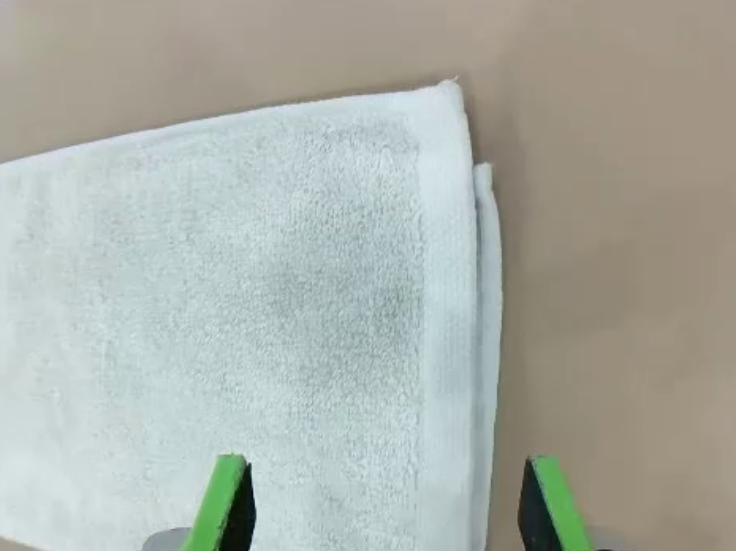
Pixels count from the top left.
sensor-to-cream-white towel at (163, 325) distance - 20.6 cm
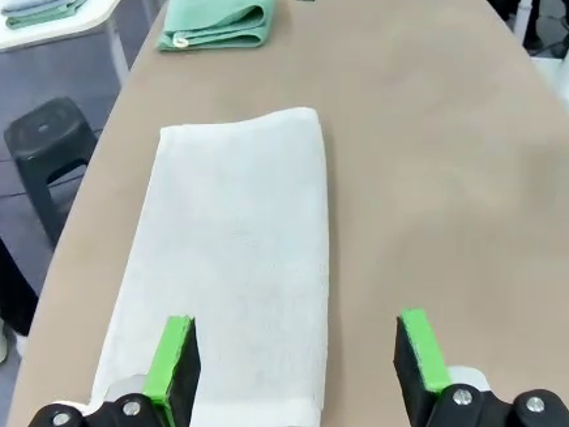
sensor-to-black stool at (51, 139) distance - 131.9 cm
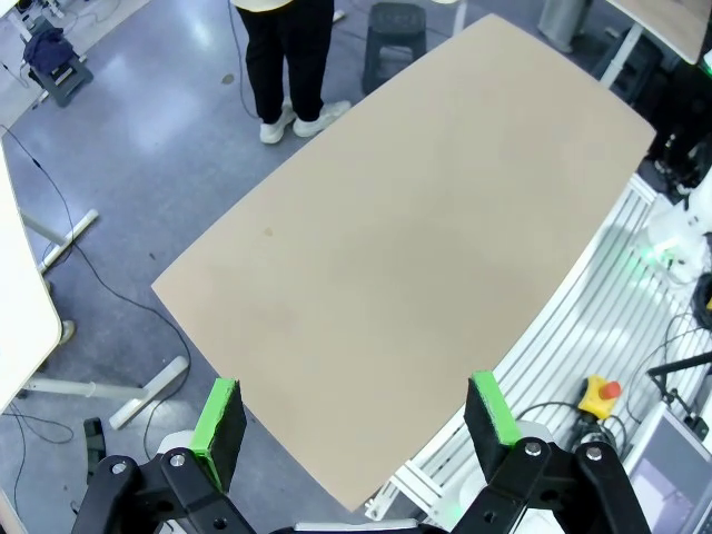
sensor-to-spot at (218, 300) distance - 76.2 cm
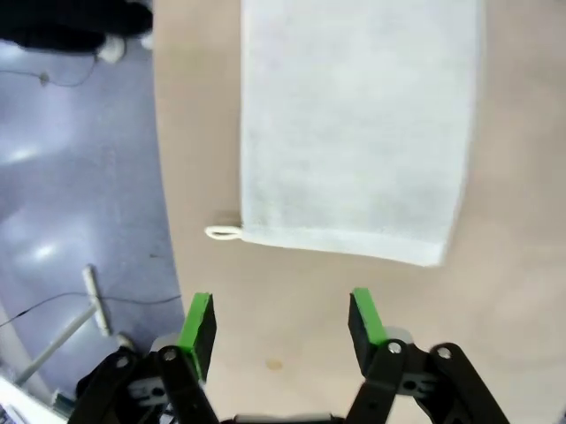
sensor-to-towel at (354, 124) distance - 24.1 cm
